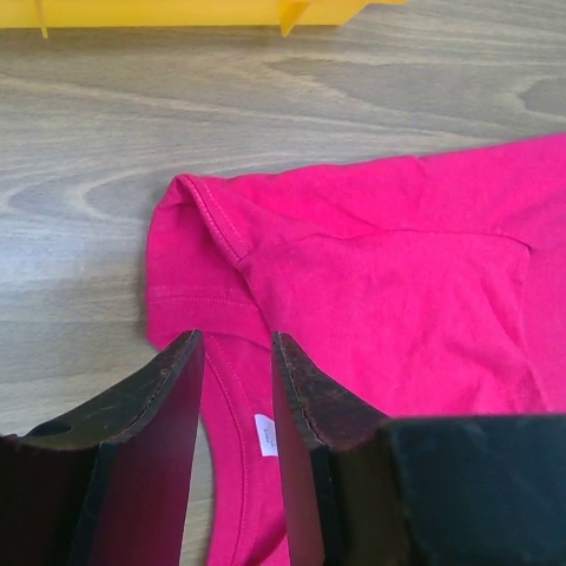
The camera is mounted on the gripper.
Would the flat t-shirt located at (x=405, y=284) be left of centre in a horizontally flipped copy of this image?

yes

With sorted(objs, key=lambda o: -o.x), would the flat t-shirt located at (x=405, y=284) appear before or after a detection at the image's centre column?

before

